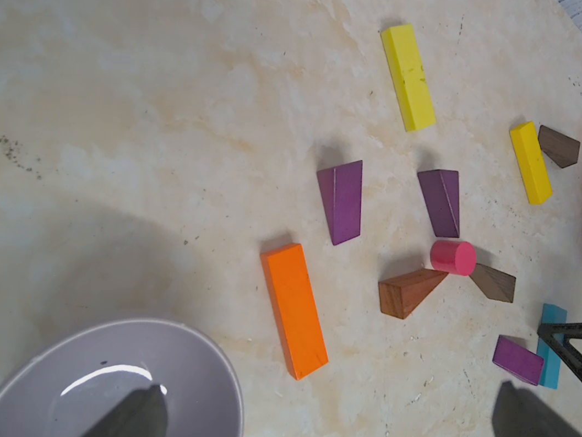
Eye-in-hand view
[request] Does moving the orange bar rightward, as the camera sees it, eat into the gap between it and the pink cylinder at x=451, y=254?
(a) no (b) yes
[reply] b
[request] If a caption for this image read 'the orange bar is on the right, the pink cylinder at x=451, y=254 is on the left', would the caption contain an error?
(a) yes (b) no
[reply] a
